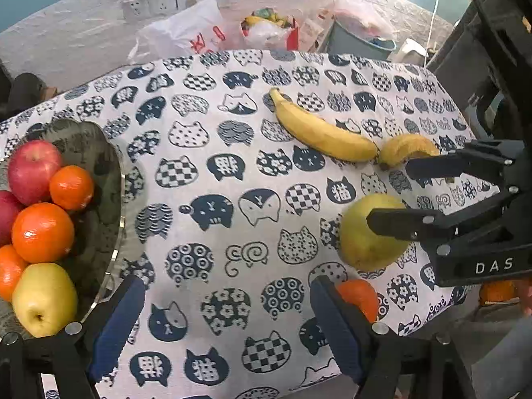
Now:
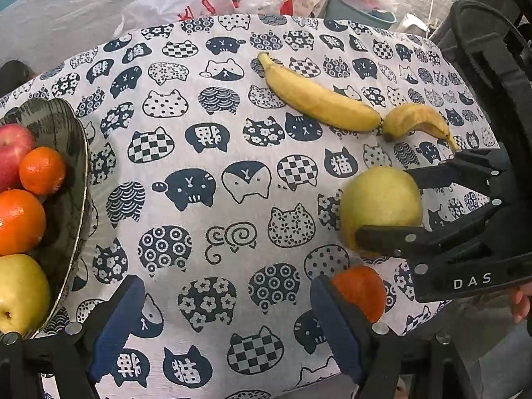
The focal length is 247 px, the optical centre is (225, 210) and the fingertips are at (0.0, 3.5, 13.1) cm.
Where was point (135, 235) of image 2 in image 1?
[163, 250]
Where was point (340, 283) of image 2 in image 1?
[340, 290]
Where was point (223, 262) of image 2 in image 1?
[240, 275]
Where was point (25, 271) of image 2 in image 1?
[58, 279]
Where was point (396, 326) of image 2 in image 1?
[394, 328]
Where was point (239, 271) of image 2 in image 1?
[253, 283]
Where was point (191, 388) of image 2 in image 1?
[209, 386]
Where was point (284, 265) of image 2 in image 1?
[291, 279]
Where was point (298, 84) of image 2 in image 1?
[305, 120]
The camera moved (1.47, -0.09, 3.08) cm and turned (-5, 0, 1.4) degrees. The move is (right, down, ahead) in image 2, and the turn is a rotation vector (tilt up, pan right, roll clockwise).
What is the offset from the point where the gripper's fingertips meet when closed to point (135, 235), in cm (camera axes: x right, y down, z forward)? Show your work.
In image 1: (163, 250)
Lens distortion: too large to triangulate
Estimated depth ~ 17.5 cm
Right of the camera ~ -6.7 cm
Down from the camera ~ 1.8 cm
From the fingertips = (right, down, depth) - fingertips = (-6.7, 1.8, 17.5) - (0.0, 3.5, 13.1) = (-6.7, -1.7, 4.4) cm
Is that point where the fingertips would close? no
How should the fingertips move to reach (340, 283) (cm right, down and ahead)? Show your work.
In image 1: (340, 290)
Lens distortion: too large to triangulate
Estimated depth ~ 14.7 cm
Right of the camera ~ 7.7 cm
Down from the camera ~ 4.8 cm
From the fingertips = (right, down, depth) - fingertips = (7.7, 4.8, 14.7) - (0.0, 3.5, 13.1) = (7.7, 1.3, 1.6) cm
Is that point where the fingertips would close? no
